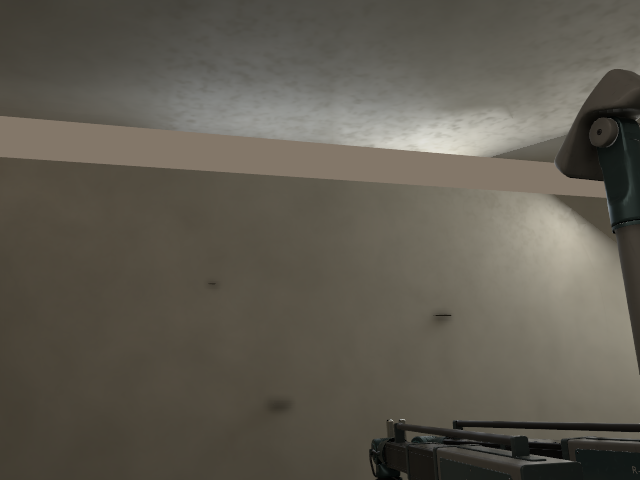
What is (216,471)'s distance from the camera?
2.306m

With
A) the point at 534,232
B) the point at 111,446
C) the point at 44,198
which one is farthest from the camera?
the point at 534,232

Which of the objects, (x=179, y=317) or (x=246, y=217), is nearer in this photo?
(x=179, y=317)

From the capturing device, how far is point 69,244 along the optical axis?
2.368 m

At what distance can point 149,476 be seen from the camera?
2.237 metres

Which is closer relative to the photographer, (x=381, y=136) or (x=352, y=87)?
(x=352, y=87)

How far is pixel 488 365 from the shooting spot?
108.09 inches

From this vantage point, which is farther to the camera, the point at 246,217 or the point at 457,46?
the point at 246,217

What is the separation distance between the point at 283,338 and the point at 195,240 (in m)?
0.552

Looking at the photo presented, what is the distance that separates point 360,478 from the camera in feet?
8.046

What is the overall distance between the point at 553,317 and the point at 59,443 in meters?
2.234

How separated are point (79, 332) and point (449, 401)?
1.574m

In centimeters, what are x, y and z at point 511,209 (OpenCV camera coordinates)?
(95.9, -15.3, 300.2)

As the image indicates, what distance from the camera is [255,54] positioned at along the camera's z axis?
2102 mm

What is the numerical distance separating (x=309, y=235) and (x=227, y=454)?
38.10 inches

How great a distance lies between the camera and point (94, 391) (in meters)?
2.258

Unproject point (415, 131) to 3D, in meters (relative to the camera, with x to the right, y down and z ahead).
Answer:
(0.441, -0.501, 2.768)

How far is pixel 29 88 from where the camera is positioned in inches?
89.26

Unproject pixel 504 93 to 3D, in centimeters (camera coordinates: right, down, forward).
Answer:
(75.3, -59.8, 244.7)

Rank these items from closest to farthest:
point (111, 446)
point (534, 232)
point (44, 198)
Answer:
point (111, 446) < point (44, 198) < point (534, 232)

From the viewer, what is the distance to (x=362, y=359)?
2585mm

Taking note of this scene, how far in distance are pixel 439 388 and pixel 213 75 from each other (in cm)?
162.4

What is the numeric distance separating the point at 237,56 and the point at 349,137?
2.731 feet
